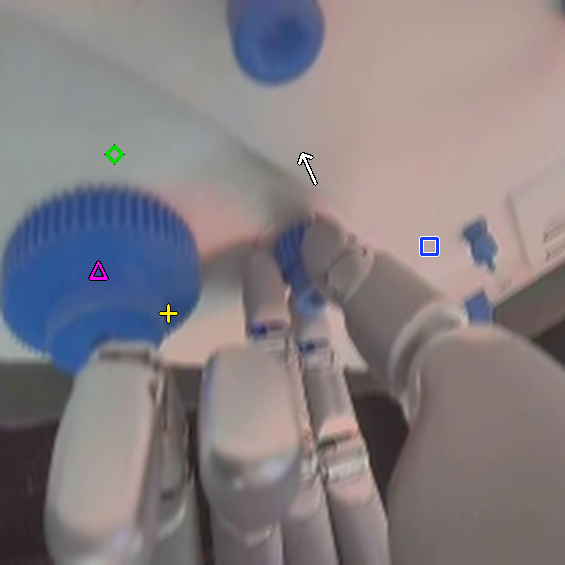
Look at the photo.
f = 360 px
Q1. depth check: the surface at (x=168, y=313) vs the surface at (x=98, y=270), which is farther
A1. The surface at (x=168, y=313)

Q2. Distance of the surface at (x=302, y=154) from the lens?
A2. ~90 mm

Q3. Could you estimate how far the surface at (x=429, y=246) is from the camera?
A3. ~168 mm

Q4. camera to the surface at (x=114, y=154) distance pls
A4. ~86 mm

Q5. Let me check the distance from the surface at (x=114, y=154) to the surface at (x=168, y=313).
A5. ~47 mm

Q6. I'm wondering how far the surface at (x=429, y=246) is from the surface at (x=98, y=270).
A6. ~141 mm

